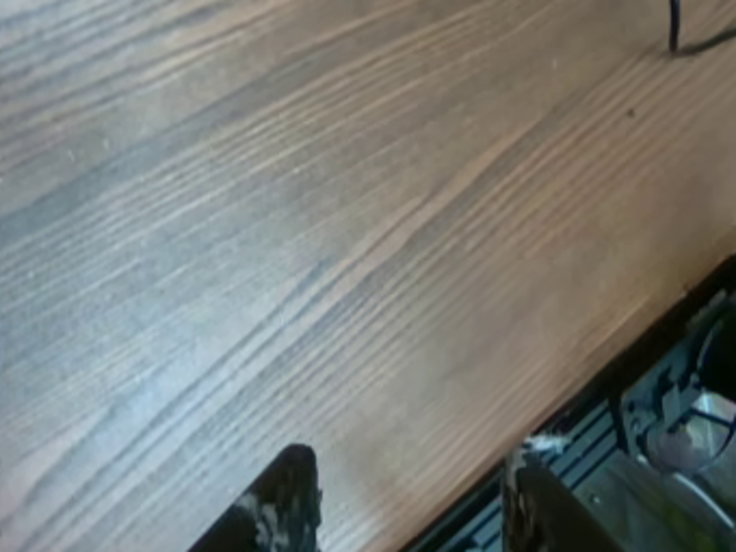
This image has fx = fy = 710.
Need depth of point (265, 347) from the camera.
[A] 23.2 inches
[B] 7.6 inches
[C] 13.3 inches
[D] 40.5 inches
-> [C]
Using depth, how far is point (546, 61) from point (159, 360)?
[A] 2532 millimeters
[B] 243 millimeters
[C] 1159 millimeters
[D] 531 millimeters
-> [B]
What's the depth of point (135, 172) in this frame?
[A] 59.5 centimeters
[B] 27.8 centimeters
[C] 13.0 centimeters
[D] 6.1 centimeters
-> [B]
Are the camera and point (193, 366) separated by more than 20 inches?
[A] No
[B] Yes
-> [A]
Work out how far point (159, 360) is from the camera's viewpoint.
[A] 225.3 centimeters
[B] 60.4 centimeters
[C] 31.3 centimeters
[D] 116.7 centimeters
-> [C]
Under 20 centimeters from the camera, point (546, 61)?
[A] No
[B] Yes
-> [A]
